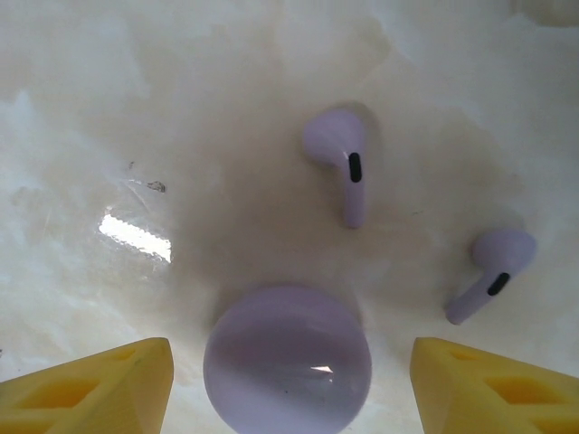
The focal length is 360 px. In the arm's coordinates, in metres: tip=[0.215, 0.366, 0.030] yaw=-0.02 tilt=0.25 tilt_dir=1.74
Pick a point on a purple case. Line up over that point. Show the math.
Purple case: pixel (288, 367)
Spot straight below the gripper: (292, 349)
Gap right in the image ≈ -0.001 m
Gap up in the image ≈ -0.005 m
Image right, in the arm's axes = (cos(yaw), sin(yaw)) = (cos(-0.02), sin(-0.02)) = (1.000, -0.020)
Image up, in the arm's axes = (-sin(yaw), cos(yaw)) = (0.020, 1.000)
Move = gap right × image right + gap up × image up = -0.001 × (1.000, -0.020) + (-0.005) × (0.020, 1.000) = (-0.001, -0.005) m
Goal = tip + move = (0.215, 0.366) + (-0.001, -0.005) = (0.214, 0.361) m
Length of the move = √((-0.001)² + (-0.005)²) = 0.005 m
Lined up already (within 0.02 m)? 0.005 < 0.02, so yes
